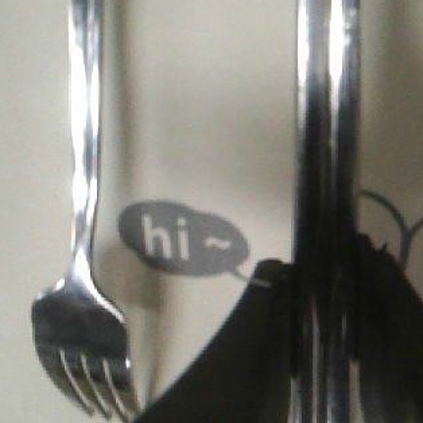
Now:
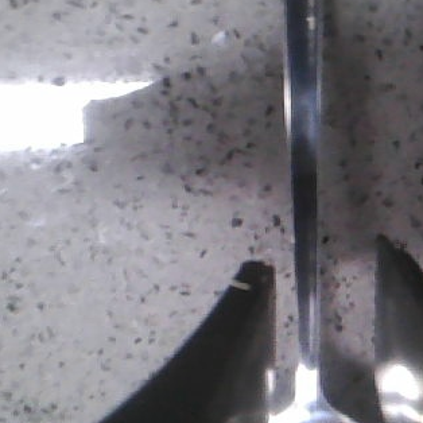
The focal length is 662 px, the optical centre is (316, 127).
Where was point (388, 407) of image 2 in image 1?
on the gripper
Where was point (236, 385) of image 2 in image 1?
on the gripper
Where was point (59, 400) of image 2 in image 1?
out of view
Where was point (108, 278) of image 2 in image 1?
out of view
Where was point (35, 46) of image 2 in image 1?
out of view
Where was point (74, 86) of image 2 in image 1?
out of view
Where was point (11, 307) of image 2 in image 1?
out of view
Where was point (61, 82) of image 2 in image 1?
out of view
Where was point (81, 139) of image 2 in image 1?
out of view
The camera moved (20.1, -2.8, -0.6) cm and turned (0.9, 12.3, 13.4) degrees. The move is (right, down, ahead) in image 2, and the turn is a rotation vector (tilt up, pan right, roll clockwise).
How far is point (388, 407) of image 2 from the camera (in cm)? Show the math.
Same point in image 1: it moves with the camera, so can't triangulate
Estimated depth ≈ 10.4 cm
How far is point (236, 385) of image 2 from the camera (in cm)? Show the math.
Same point in image 1: it moves with the camera, so can't triangulate
Estimated depth ≈ 7.6 cm
